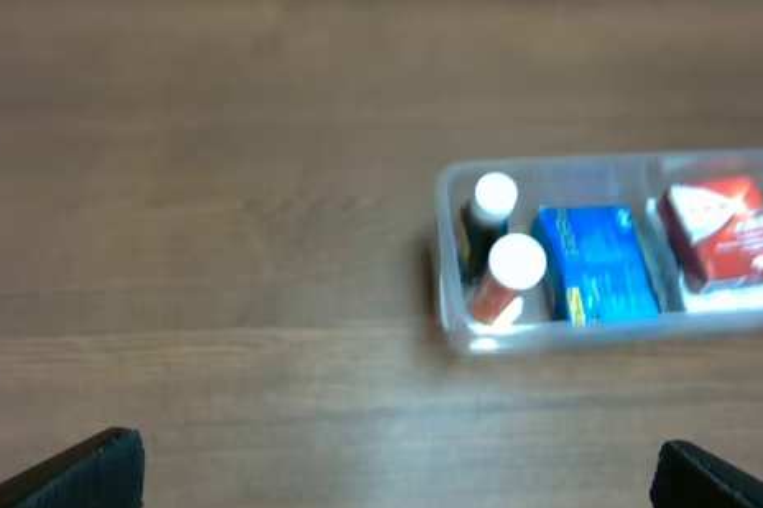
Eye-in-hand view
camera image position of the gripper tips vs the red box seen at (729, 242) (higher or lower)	Lower.
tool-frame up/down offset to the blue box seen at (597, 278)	Down: 5 inches.
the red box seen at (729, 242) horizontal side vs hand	Right.
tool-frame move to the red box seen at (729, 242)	Right: 10 inches; down: 4 inches; forward: 12 inches.
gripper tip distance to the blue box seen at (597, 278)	15 inches.
